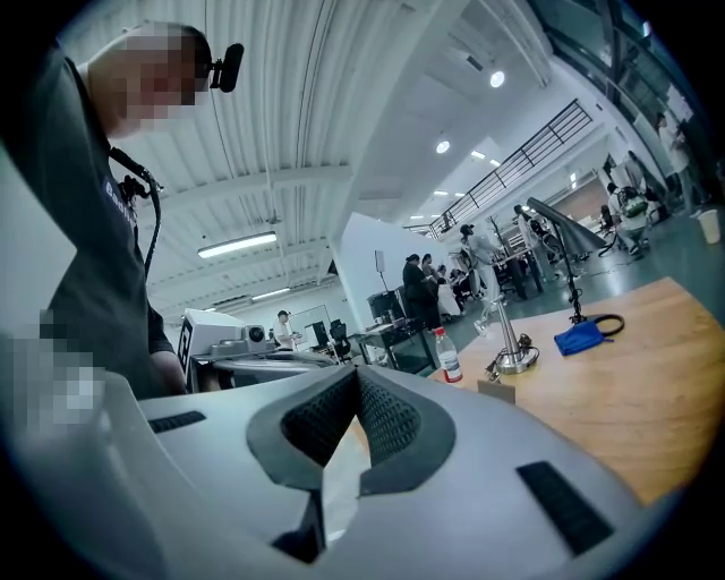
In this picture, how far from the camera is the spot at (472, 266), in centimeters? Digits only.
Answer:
254.6
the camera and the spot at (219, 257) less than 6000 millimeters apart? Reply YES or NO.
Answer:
YES.
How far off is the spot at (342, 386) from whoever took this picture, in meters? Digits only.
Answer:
0.089
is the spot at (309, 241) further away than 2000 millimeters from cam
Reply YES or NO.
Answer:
YES.
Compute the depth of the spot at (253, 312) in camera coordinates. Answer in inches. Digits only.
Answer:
162.0
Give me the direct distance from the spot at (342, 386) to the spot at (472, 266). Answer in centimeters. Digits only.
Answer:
312.2
